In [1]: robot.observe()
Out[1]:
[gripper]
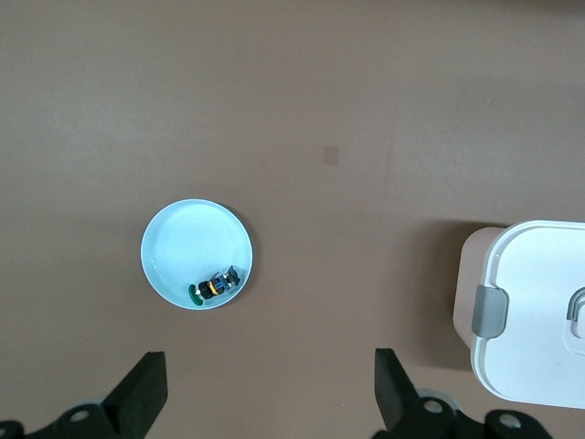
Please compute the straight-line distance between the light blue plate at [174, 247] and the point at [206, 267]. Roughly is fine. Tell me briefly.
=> Close to 62 mm.
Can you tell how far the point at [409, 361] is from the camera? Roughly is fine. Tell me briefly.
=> Roughly 604 mm from the viewpoint.
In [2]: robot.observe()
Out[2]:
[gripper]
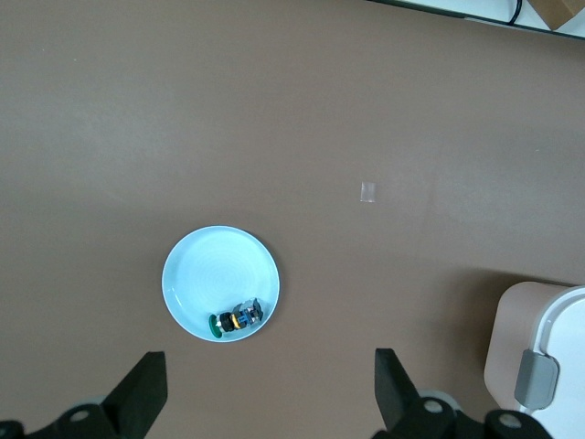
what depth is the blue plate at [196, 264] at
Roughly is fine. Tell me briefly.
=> Looks like 563 mm.
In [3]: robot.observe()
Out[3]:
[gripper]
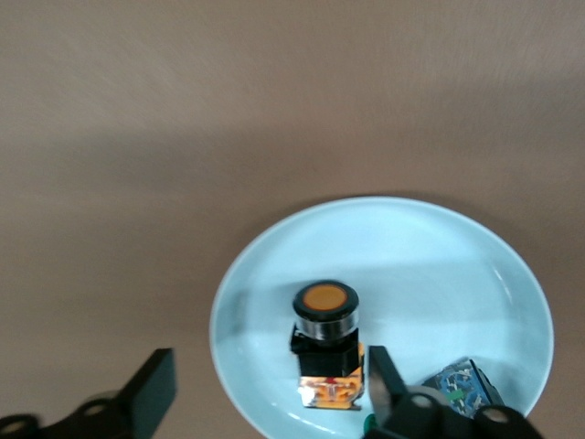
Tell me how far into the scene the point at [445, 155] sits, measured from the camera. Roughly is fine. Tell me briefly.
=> Somewhere near 173 mm.
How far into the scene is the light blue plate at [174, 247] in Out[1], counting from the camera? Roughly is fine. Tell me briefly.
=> Depth: 592 mm.
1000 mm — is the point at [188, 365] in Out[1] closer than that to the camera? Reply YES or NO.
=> YES
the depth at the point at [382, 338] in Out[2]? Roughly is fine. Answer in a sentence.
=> It's roughly 564 mm from the lens.
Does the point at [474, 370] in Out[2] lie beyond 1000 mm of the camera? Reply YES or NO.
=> NO
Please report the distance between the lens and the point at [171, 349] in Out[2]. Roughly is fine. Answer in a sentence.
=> I'd say 579 mm.
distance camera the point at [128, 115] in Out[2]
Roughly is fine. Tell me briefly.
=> Roughly 554 mm.
